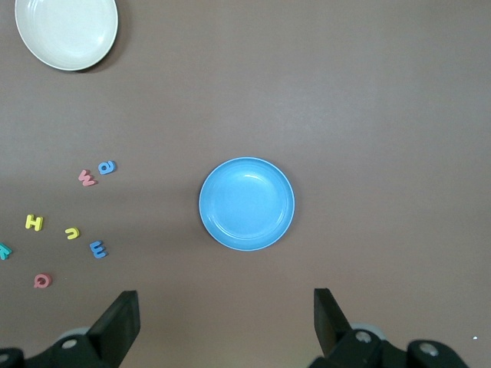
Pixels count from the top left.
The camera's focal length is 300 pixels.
Q1. Do you know how wide the blue plate at (246, 195) is in cm? Round it. Answer in a sentence.
A1. That'd be about 20 centimetres.

